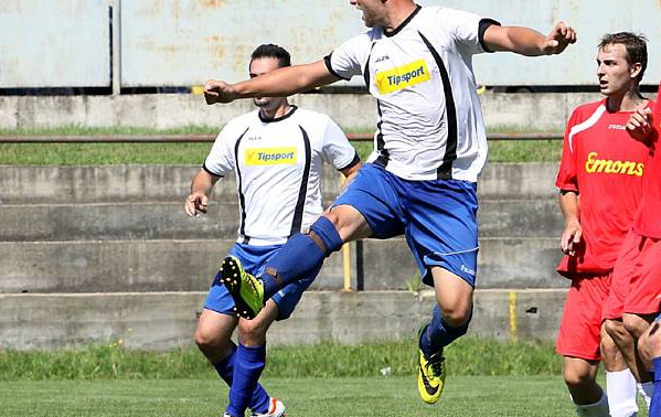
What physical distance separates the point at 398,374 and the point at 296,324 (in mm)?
1904

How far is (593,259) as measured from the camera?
15908 millimetres

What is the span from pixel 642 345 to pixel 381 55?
8.43ft

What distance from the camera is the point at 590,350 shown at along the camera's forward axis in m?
15.8

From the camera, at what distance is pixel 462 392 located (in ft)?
89.2

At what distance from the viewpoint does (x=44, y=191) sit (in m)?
39.4

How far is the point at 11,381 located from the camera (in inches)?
1263

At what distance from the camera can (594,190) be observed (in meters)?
16.0

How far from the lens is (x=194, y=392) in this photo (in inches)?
1093

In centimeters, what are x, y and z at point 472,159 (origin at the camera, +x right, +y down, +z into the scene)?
(77, -26, 1564)

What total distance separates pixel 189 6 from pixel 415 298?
40.9 ft

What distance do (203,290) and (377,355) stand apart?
3.34m

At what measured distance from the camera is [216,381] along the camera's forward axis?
1221 inches

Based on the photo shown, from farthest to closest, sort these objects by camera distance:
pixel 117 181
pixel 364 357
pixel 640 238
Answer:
pixel 117 181, pixel 364 357, pixel 640 238

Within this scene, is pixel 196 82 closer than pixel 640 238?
No

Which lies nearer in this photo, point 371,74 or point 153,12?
point 371,74

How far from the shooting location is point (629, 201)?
15837 mm

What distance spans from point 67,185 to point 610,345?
2483 centimetres

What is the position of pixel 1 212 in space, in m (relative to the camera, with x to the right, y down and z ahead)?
(-4.23, 0.05, 37.42)

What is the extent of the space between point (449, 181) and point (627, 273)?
1159mm

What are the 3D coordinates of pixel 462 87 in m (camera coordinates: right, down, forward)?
(0.70, -0.64, 15.43)

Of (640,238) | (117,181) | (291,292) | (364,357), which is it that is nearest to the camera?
(640,238)

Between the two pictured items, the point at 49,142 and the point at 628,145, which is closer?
the point at 628,145
